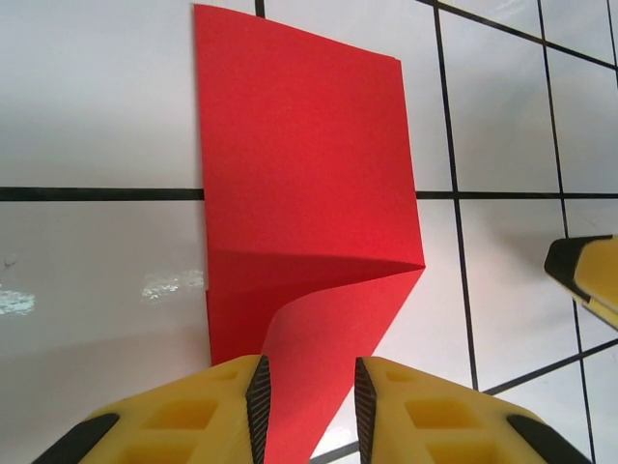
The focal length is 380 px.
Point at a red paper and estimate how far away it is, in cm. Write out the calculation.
Location: (316, 263)
Opposite edges: (304, 32), (322, 433)
Span in the image = √((322 − 304)² + (433 − 32)²) = 401 px
Physical span ≈ 15.7 cm
Distance from the camera = focal length × physical span ÷ span in the image = 380 × 15.7 ÷ 401 = 14.9 cm
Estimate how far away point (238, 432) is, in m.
0.061
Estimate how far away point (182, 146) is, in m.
0.127
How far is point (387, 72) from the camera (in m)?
0.175
